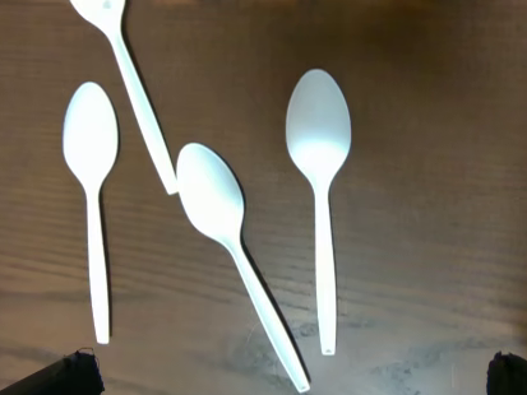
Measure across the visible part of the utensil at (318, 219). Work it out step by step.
Real span ~ 14.9 cm
Edge pixels: (318, 70), (318, 321)
Span in pixels = 321 - 70 = 251 px
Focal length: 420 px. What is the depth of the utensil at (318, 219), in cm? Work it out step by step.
Depth = focal length * real span / span in pixels = 420 * 14.9 / 251 = 24.9 cm
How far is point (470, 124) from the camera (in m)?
0.230
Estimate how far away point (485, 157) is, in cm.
23.1
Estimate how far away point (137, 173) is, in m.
0.261
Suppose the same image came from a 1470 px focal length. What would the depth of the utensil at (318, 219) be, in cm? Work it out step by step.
Depth = focal length * real span / span in pixels = 1470 * 14.9 / 251 = 87.3 cm
